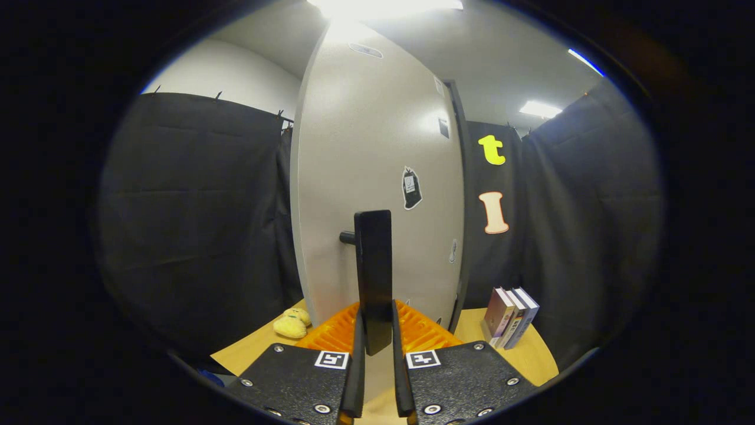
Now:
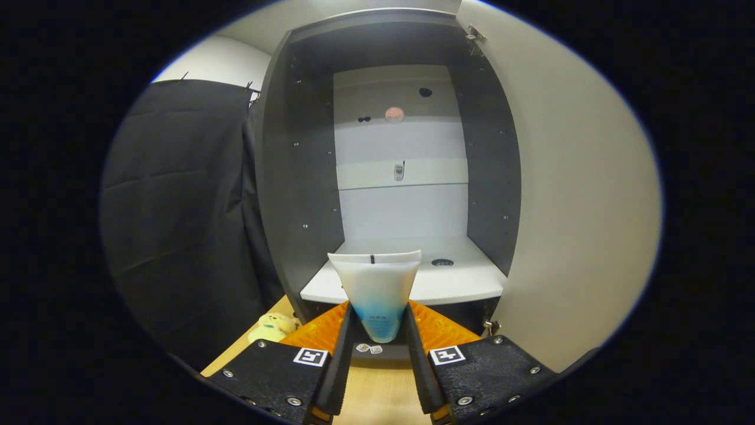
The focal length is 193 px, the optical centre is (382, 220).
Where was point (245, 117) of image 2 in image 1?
[278, 145]
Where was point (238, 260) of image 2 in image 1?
[267, 267]
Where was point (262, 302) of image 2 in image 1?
[282, 302]
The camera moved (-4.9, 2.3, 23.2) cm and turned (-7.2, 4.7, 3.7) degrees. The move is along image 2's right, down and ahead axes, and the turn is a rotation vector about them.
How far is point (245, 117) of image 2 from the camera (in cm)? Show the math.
Same point in image 1: (278, 145)
Lens distortion: too large to triangulate
Estimated depth ≈ 77.5 cm
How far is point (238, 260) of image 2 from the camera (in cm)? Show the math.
Same point in image 1: (267, 267)
Lens distortion: too large to triangulate
Estimated depth ≈ 73.2 cm
